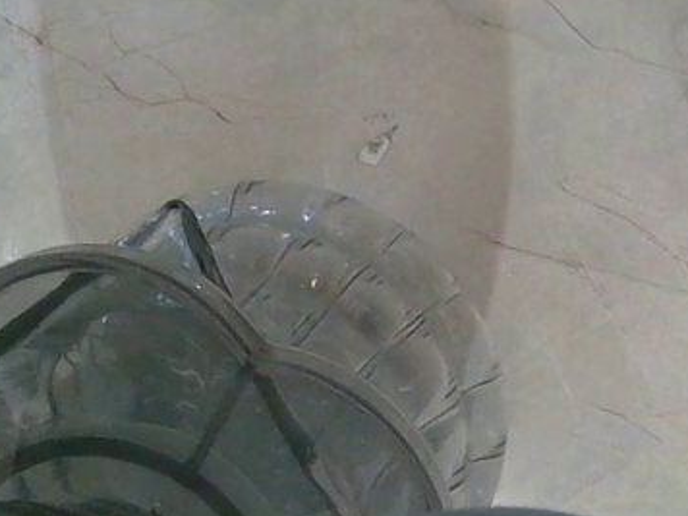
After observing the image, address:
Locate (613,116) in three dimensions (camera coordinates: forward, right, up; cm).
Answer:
(17.3, 6.2, 3.2)

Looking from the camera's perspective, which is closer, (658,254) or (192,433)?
(192,433)

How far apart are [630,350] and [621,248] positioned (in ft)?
0.083

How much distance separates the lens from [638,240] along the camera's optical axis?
176 millimetres

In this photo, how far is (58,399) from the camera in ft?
0.321

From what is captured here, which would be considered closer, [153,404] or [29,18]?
[153,404]

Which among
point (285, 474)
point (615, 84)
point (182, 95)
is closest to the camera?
point (285, 474)

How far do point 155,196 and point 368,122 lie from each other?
0.189 feet

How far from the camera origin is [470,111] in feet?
0.590

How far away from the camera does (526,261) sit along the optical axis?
0.181 m

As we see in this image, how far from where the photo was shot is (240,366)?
0.304 ft

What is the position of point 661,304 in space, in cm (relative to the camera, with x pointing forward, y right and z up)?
(17.6, 7.6, -1.1)

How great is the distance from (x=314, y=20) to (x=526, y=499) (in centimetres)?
13.0

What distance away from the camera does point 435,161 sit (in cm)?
18.3

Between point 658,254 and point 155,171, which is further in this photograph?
point 155,171

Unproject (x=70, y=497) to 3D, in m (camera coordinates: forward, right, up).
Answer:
(0.094, -0.034, -0.030)

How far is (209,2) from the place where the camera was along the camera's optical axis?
18.9cm

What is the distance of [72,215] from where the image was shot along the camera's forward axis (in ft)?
0.667

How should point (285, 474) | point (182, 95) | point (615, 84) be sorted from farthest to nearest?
point (182, 95) → point (615, 84) → point (285, 474)

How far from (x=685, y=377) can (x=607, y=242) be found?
0.038 m

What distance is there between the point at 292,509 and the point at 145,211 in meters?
0.124

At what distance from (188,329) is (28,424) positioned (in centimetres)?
2.5

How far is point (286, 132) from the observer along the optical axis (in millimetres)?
189
